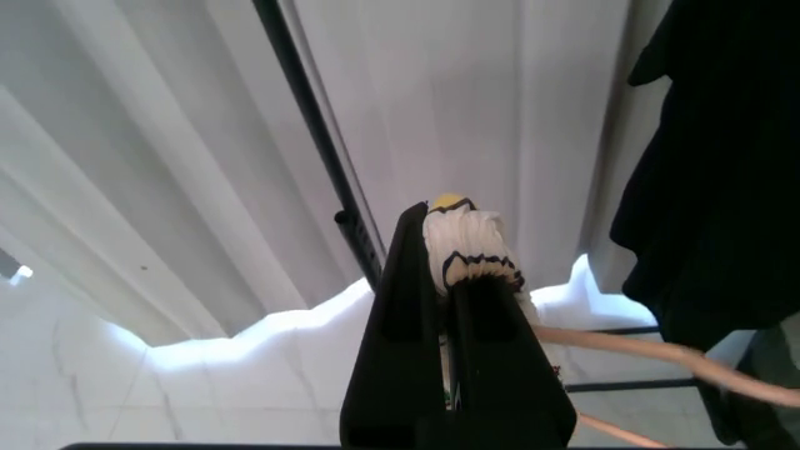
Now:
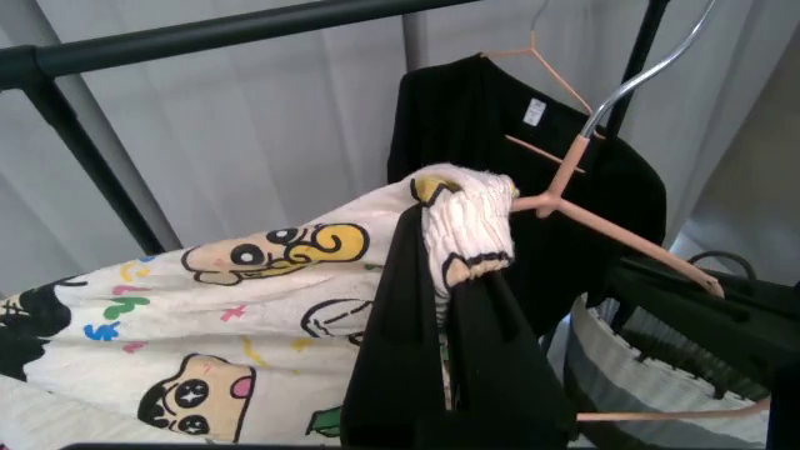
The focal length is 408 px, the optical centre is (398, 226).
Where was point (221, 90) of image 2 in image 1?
out of view
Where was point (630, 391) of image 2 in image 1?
out of view
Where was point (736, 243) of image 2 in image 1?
out of view
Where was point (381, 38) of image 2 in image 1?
out of view
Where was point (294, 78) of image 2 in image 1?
out of view
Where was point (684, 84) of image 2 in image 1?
out of view
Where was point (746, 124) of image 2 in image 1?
out of view
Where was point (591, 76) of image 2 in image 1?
out of view
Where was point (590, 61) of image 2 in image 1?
out of view
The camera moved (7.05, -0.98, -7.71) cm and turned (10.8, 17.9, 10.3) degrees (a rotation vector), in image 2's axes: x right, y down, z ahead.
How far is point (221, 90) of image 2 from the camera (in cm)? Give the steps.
Match in image 1: out of view, so can't triangulate
Estimated depth: about 69.4 cm
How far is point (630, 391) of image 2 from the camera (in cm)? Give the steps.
Match in image 1: out of view, so can't triangulate
Estimated depth: about 85.9 cm
